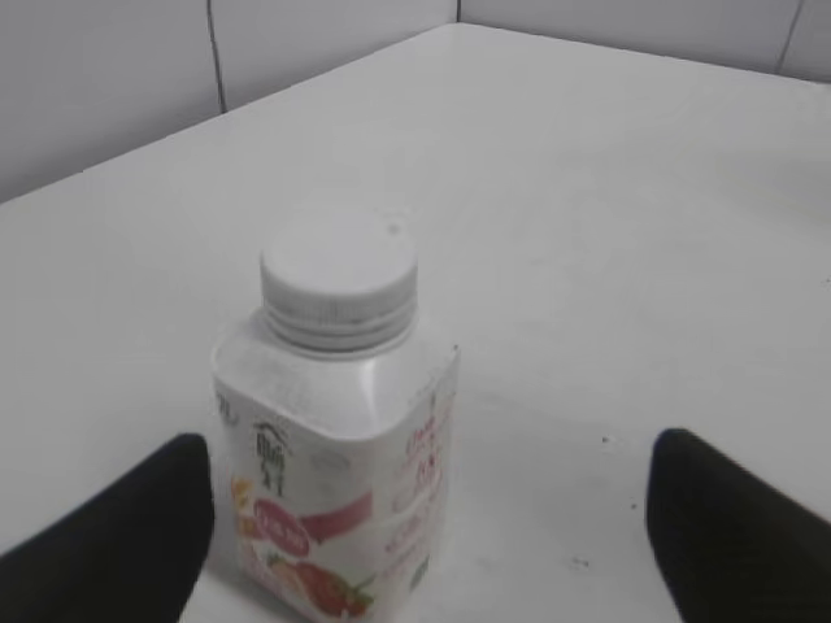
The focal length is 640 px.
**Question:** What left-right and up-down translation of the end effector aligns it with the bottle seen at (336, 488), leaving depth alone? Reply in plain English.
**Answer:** The move is 2.3 cm to the left and 3.0 cm down.

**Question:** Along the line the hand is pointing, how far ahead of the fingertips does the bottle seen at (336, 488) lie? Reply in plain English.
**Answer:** About 3.5 cm, forward only.

